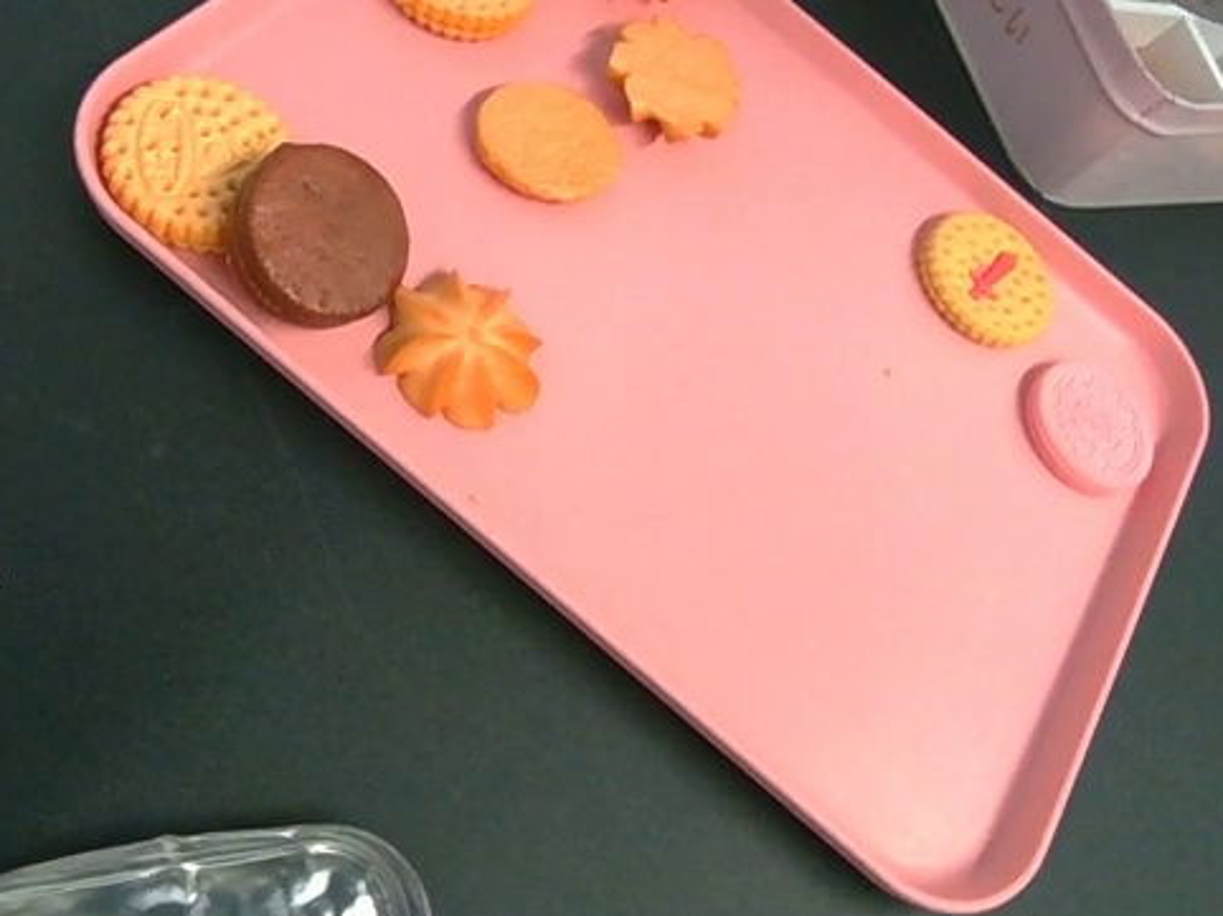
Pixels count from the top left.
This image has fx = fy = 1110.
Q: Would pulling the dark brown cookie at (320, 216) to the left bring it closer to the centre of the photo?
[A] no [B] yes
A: [A]
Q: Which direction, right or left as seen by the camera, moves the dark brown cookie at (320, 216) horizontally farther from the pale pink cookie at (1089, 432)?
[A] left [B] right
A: [A]
